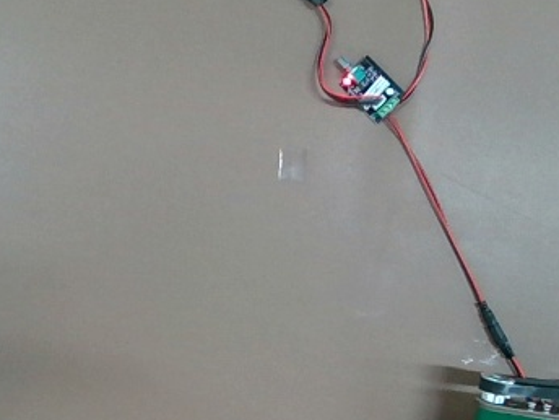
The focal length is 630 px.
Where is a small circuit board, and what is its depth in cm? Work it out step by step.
Location: (366, 78)
Edge pixels: (343, 59), (393, 110)
Span in pixels = √((393 - 343)² + (110 - 59)²) = 71 px
Physical span ≈ 6.3 cm
Distance = focal length · physical span / span in pixels = 630 · 6.3 / 71 = 55.9 cm
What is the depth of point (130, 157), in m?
0.562
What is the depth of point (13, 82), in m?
0.552
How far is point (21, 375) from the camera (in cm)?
58.3
